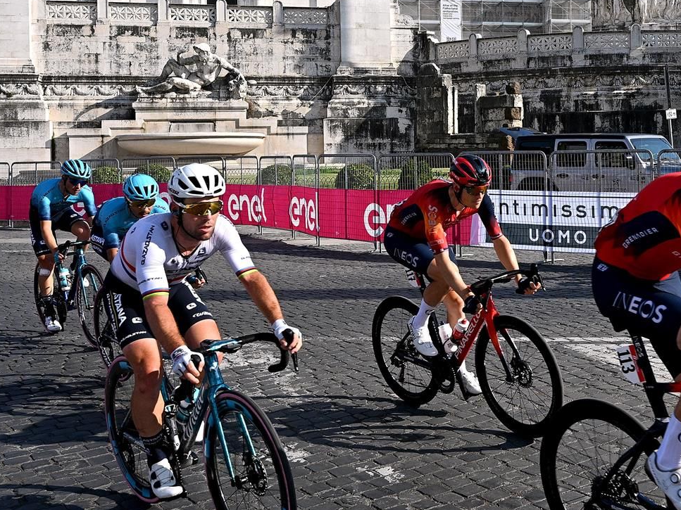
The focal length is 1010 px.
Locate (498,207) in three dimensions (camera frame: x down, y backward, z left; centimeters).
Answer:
(-80, -1690, -270)

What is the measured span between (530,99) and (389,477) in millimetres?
35014

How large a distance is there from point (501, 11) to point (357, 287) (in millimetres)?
51837

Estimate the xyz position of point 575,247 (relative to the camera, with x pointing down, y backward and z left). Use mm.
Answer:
(-124, -16097, -3836)

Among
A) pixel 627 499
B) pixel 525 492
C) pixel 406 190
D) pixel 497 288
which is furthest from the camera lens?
pixel 406 190

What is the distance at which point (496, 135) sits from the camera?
29318 mm

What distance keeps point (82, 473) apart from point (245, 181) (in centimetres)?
1978

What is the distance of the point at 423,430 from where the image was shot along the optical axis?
680 centimetres

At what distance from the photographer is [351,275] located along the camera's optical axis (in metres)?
15.6

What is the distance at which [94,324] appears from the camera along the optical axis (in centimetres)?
1004

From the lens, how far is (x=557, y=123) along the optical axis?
38979 mm

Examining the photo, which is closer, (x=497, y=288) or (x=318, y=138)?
(x=497, y=288)

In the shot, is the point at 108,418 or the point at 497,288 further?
the point at 497,288

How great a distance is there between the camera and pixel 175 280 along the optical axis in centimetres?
554

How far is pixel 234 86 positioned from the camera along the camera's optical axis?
39.9 metres

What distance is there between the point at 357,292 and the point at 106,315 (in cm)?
496

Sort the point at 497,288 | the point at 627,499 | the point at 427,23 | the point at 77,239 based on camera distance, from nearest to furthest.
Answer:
the point at 627,499 < the point at 77,239 < the point at 497,288 < the point at 427,23

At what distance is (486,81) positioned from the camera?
4081 cm

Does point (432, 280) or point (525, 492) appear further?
point (432, 280)

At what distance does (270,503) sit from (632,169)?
1290 cm

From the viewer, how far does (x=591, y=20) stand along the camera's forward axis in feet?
191

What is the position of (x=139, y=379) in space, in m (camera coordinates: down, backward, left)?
(0.62, -5.30, 0.99)

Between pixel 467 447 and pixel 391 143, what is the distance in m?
34.2
